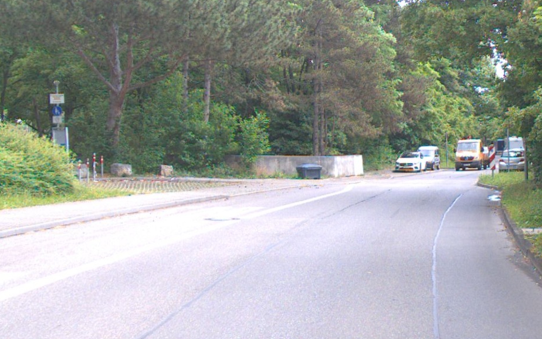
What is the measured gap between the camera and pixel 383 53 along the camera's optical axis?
6050cm

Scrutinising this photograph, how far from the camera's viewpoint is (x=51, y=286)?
10.5 meters

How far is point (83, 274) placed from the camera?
37.6 feet

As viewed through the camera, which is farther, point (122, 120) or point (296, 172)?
point (296, 172)

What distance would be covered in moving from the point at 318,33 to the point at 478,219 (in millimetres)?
35917

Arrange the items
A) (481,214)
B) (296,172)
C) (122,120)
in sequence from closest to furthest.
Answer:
(481,214)
(122,120)
(296,172)

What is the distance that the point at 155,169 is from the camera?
138 ft

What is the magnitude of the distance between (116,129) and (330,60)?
17.3 m

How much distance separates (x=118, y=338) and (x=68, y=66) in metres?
41.5

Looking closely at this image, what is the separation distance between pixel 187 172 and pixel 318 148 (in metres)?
12.9

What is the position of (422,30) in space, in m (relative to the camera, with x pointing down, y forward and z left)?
(-3.50, 24.80, -3.99)

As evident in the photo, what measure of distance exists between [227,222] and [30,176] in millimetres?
7796

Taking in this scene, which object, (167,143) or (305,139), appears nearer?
(167,143)

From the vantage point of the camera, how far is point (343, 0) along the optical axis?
53767 millimetres

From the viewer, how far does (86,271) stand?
11.8 metres

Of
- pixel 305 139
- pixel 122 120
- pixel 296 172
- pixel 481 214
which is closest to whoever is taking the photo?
pixel 481 214

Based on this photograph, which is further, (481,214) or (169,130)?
(169,130)

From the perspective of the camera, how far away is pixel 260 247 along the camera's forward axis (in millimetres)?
14572

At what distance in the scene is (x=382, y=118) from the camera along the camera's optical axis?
64.8 metres

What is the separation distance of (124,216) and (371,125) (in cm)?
3404

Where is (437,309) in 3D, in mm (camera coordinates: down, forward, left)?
(1267, 8902, -1583)

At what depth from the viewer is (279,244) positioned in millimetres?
15026

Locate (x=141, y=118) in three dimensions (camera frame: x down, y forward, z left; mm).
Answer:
(-2532, 49910, 6652)
